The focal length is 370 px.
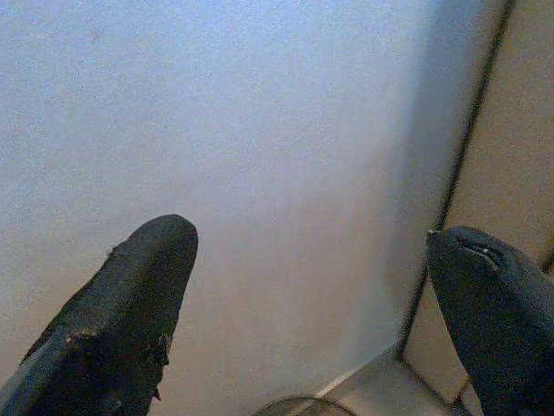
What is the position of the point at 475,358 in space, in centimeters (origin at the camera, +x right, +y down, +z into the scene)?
(4.2, 3.2, 7.8)

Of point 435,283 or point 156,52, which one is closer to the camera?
point 435,283

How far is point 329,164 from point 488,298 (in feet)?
1.033

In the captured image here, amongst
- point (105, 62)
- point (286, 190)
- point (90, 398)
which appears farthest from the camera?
point (286, 190)

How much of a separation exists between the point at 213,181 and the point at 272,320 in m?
0.257

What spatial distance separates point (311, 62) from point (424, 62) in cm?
14.2

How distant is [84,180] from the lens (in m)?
0.255

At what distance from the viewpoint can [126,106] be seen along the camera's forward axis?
24.2 cm

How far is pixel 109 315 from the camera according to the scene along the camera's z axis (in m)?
0.061

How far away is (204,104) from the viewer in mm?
270

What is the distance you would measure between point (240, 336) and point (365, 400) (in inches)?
20.21

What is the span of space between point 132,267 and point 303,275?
415mm

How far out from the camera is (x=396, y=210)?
0.508m

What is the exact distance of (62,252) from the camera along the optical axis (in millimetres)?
276

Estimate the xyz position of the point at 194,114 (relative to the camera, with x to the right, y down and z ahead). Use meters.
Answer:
(-0.061, -0.068, 0.270)

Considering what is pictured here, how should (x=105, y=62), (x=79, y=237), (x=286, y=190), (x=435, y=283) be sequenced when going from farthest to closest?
(x=286, y=190), (x=79, y=237), (x=105, y=62), (x=435, y=283)

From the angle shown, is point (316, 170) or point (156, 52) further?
point (316, 170)

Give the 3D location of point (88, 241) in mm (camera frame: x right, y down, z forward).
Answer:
(-144, 26, 282)

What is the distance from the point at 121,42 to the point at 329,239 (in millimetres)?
321

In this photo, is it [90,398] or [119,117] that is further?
[119,117]

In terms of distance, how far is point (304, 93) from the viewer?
313 millimetres

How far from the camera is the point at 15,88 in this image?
0.678 feet

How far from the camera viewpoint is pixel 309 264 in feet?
1.531
